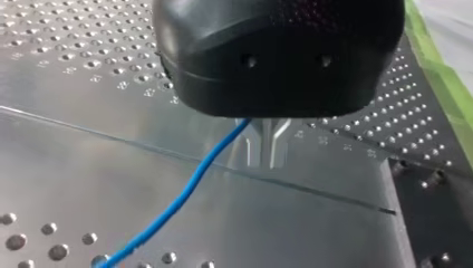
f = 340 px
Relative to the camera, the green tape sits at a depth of 0.374 m.
